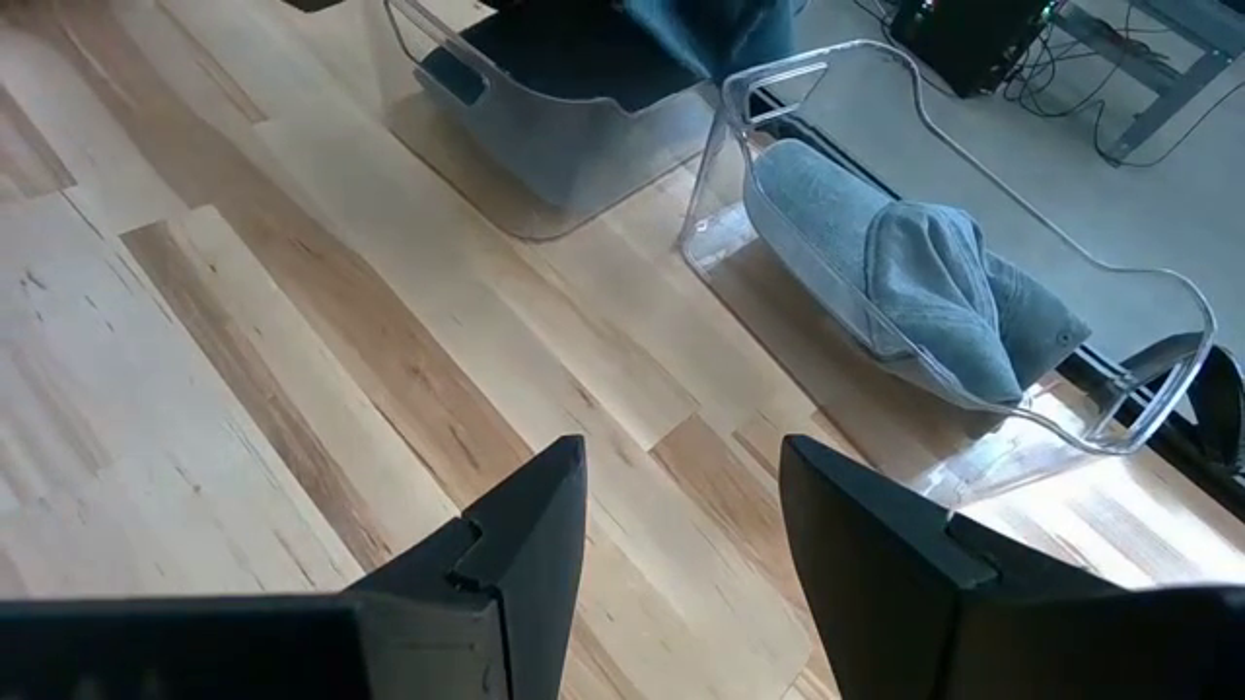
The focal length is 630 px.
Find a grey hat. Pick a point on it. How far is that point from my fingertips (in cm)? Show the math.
Where the fingertips would meet: at (695, 459), depth ~ 10.9 cm
Grey hat: at (876, 249), depth ~ 33.2 cm
Forward = object depth - fingertip depth = 33.2 - 10.9 = 22.3 cm
Right of the fingertips ~ 11.7 cm
Down from the fingertips ~ -7.2 cm
Distance = sqrt(forward**2 + right**2 + down**2) = sqrt(22.3**2 + 11.7**2 + (-7.2)**2) = 26.2 cm
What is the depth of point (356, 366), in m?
0.304
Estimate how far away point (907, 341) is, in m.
0.298
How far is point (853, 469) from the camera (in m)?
0.089
